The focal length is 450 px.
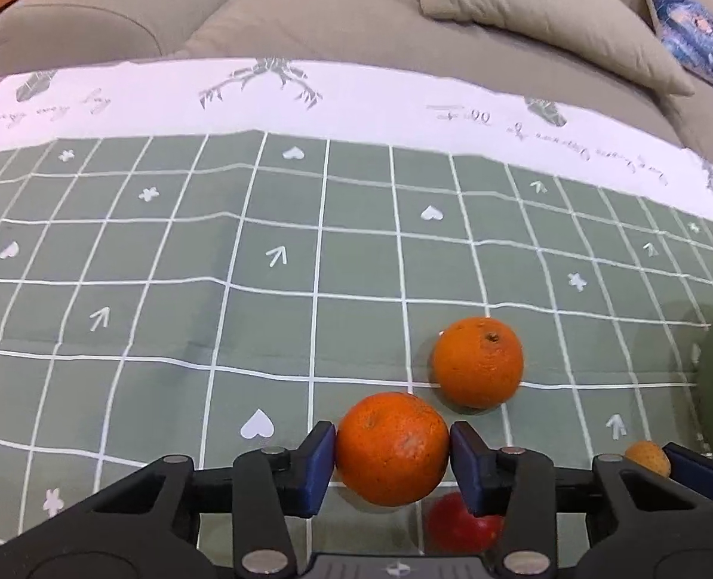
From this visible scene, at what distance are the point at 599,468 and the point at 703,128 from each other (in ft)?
2.53

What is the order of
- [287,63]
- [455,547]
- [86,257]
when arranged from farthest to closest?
1. [287,63]
2. [86,257]
3. [455,547]

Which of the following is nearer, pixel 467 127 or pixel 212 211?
pixel 212 211

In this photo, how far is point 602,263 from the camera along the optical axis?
0.938ft

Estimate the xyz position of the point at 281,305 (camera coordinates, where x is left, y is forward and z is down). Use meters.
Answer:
(0.039, 0.231, 0.008)

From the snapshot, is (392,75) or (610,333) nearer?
(610,333)

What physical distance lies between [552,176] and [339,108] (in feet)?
0.62

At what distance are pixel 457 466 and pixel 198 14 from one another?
666 millimetres

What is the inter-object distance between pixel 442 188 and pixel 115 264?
222 millimetres

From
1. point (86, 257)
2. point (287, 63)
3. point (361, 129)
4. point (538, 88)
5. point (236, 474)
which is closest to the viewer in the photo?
point (236, 474)

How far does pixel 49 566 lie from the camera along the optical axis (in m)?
0.05

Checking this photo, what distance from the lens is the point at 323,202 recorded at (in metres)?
0.28

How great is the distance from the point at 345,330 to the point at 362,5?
0.53 meters

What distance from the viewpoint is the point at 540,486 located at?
0.261 ft

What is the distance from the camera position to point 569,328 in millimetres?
246

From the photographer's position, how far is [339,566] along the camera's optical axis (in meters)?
0.06

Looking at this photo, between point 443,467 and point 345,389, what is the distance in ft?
0.26

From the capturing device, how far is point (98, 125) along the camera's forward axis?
322 millimetres

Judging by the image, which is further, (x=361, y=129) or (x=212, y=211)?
(x=361, y=129)

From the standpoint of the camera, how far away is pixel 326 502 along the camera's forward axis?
0.570ft

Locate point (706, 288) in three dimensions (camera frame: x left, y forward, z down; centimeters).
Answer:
(-29.4, 29.3, -0.8)

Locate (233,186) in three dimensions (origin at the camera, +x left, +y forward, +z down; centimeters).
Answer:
(8.2, 28.3, -6.9)

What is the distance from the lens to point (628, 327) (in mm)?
252
